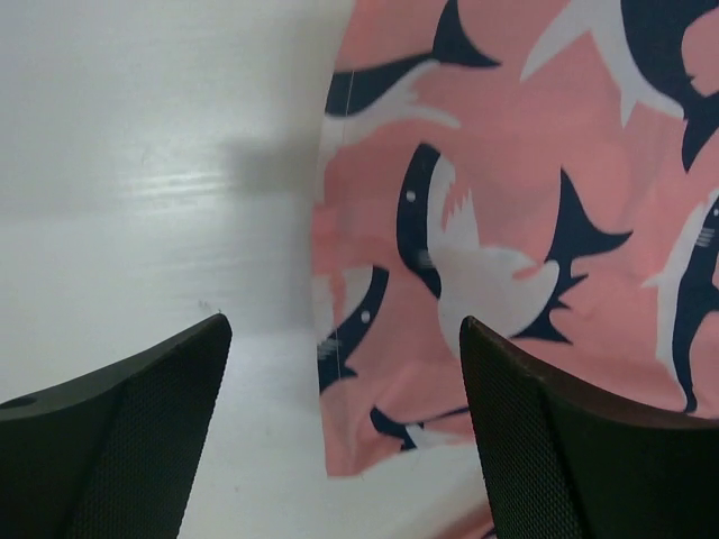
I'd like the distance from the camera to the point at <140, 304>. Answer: 0.217 m.
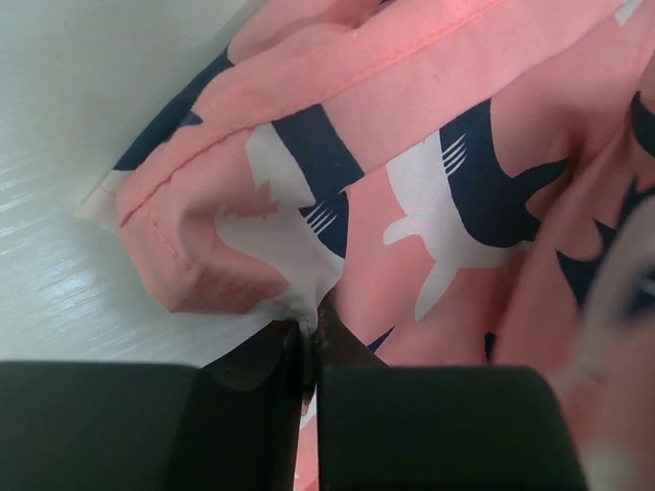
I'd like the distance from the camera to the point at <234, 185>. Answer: 0.102 m.
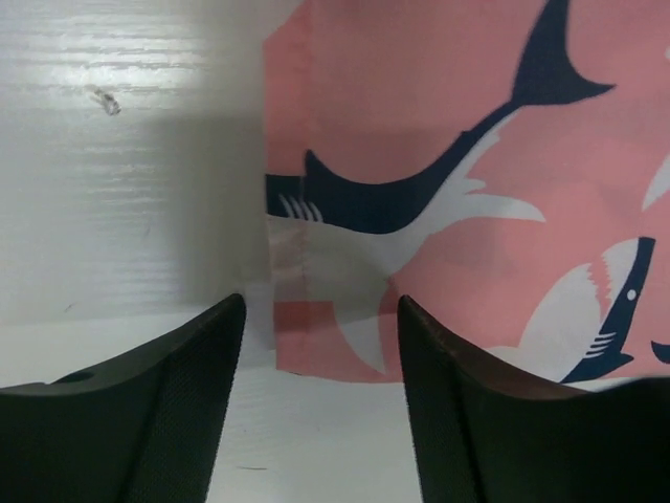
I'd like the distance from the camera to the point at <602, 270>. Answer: 0.171 m.
